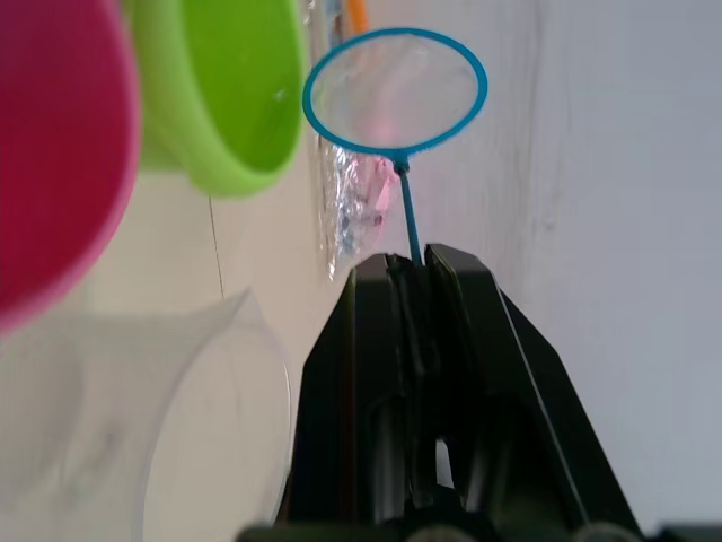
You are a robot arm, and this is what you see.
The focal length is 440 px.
> depth of the point at (54,505)
179 mm
> The point at (123,308) to the point at (461,254), how far?
181 mm
> how far is the point at (364,146) from the point at (339,234) in real life
306 mm
> If I'm looking through this camera, how far away is the point at (339,234)?
476 mm
> Which is at a greater distance from the camera, the point at (364,146) or the point at (123,308)?
the point at (123,308)
> Any idea how far the point at (460,181) is from the point at (307,251)?
317 mm
> Give me the range from the camera to the point at (307,251).
419 mm
> Which is the far one, the point at (460,181) or the point at (461,254)?
the point at (460,181)
